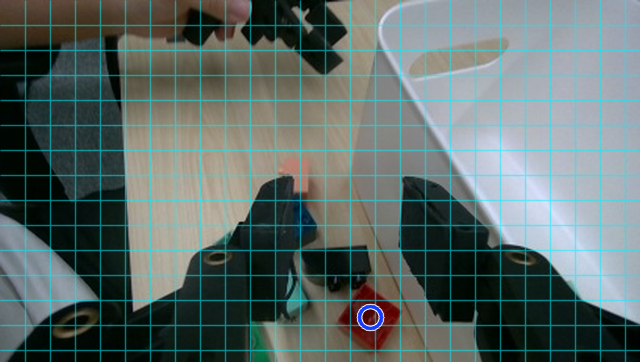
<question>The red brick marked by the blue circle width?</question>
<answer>32 mm</answer>
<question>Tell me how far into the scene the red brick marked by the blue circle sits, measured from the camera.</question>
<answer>223 mm</answer>
